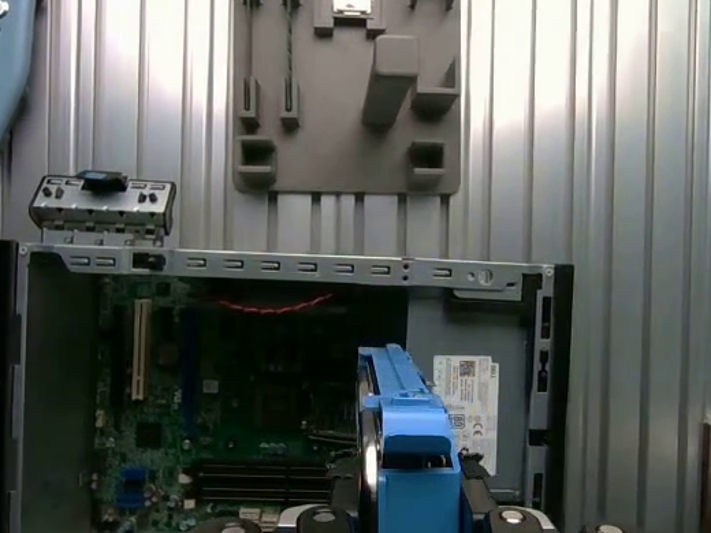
Question: How far into the scene is the spot at pixel (37, 170), counting from the camera? I need it in inches. Answer in JSON.
Answer: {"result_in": 19.2}

Question: Using depth, how far is the grey fixture plate at (347, 74) from the spot at pixel (378, 271)? I need it in inches. Answer in JSON.
Answer: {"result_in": 9.6}

Question: Can you estimate how far the spot at pixel (513, 245) is from the spot at pixel (37, 170)? I need it in inches. Answer in JSON.
Answer: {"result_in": 17.2}

Question: Please tell me the depth of the grey fixture plate at (347, 74) as seen from the camera. I need it in inches. Answer in JSON.
Answer: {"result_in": 19.4}

Question: Report the depth value at the spot at pixel (378, 271). I need it in inches. Answer in JSON.
Answer: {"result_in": 12.8}

Question: Say whether the spot at pixel (261, 287) sits closer to the lens than the spot at pixel (99, 450) does. Answer in JSON.
Answer: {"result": true}

Question: depth from camera for the spot at pixel (261, 141)
I need it in inches. Answer in JSON.
Answer: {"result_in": 18.0}

